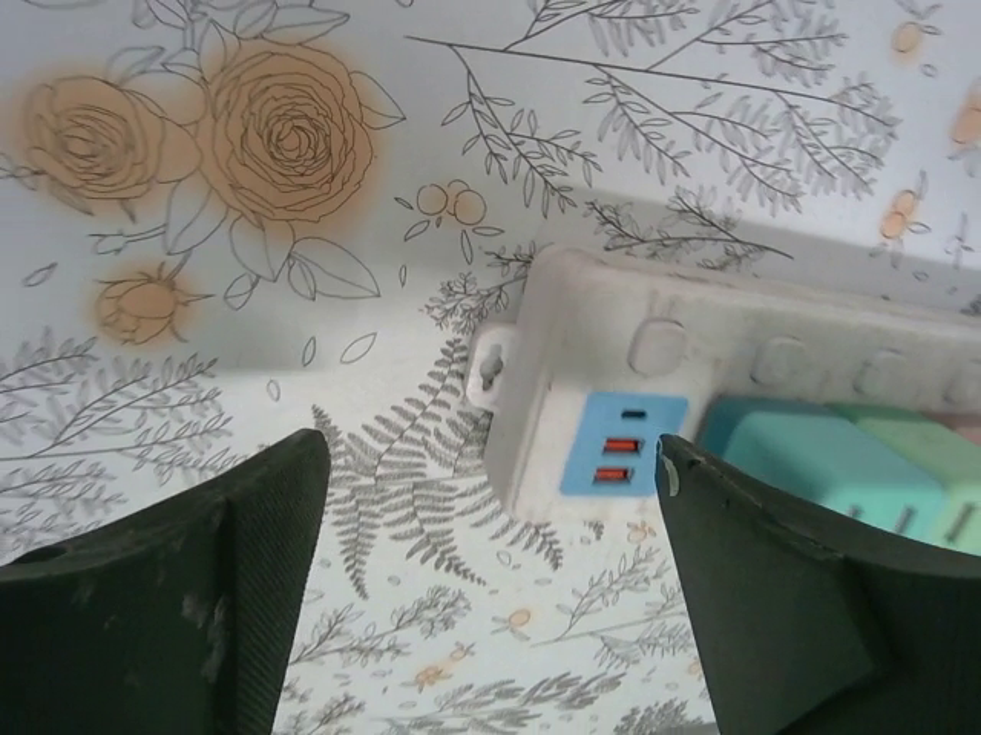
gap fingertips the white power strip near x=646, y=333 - 5.1 cm
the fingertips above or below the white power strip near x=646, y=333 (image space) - below
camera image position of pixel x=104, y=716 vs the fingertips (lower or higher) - lower
